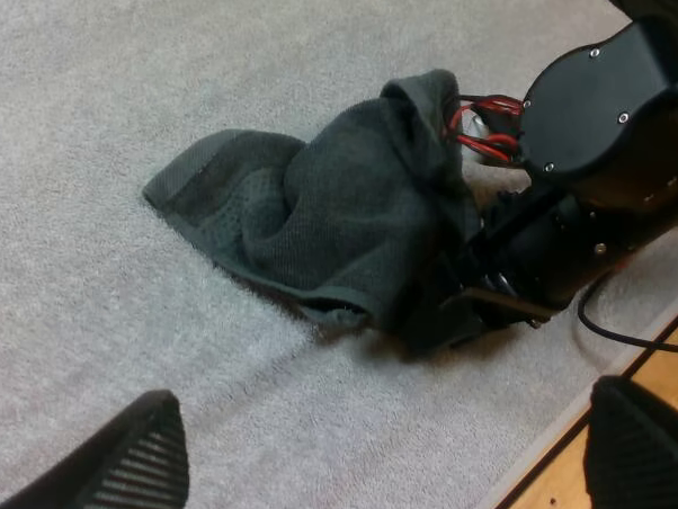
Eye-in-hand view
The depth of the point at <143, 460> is 8.6 centimeters.
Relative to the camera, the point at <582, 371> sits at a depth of 45.3 centimeters.
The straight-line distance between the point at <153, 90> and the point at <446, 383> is 28.9 centimeters.
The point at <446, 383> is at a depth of 42.8 centimeters.
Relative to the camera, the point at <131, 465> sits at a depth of 8.3 centimeters.
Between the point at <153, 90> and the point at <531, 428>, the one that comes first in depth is the point at <531, 428>.
